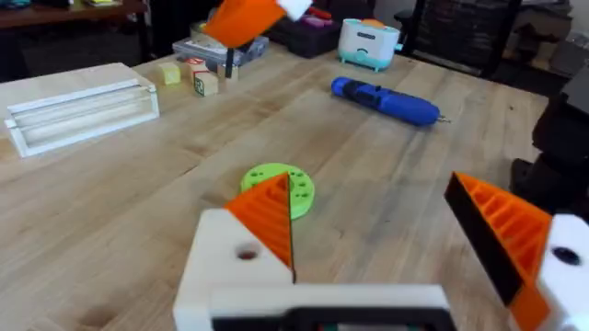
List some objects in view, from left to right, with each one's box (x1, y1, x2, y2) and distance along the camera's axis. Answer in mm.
wooden box: [0, 63, 159, 157], 433 mm
yellow wooden block: [158, 63, 181, 86], 611 mm
clear plastic container: [172, 36, 269, 66], 695 mm
yellow wooden block: [193, 72, 219, 97], 591 mm
green plastic disc: [241, 163, 315, 220], 393 mm
black tool case: [265, 18, 341, 58], 799 mm
blue electric screwdriver: [331, 77, 450, 126], 589 mm
toy toaster: [339, 18, 402, 72], 771 mm
black office chair: [395, 0, 522, 77], 1581 mm

